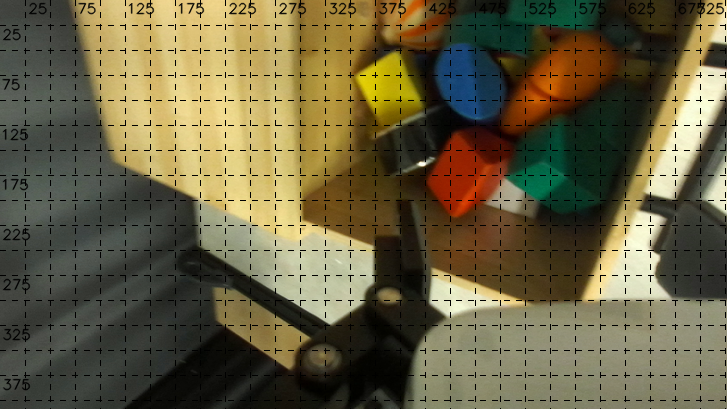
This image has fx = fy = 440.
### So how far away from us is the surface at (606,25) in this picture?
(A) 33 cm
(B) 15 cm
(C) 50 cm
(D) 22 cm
D

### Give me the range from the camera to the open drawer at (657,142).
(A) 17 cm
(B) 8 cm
A

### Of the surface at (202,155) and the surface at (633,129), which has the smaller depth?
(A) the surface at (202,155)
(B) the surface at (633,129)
B

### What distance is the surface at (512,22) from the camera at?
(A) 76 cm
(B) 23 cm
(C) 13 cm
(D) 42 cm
B

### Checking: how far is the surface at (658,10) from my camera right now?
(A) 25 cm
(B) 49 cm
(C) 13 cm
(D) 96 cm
A

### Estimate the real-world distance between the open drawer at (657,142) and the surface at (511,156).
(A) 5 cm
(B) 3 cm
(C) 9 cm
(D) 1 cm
C

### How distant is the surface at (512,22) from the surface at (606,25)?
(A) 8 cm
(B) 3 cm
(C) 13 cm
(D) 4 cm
D

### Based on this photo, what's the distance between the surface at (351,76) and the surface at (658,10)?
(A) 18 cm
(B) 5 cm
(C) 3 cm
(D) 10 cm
A

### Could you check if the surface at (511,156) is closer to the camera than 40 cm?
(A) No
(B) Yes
B

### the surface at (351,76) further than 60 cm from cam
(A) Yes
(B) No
B

